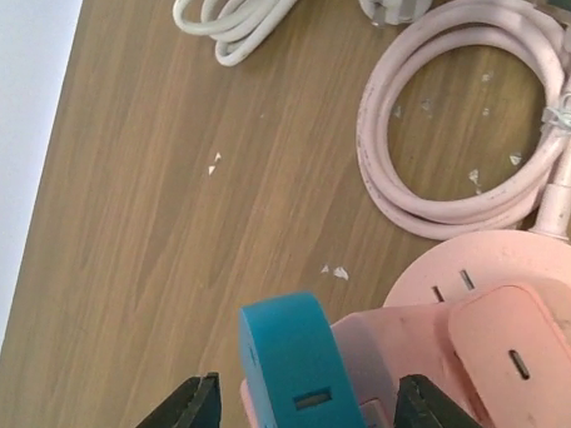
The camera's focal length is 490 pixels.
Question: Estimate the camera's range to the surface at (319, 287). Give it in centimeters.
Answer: 25.7 cm

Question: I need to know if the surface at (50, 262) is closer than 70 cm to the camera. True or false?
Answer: True

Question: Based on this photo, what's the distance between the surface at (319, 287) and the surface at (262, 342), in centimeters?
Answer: 16.7 cm

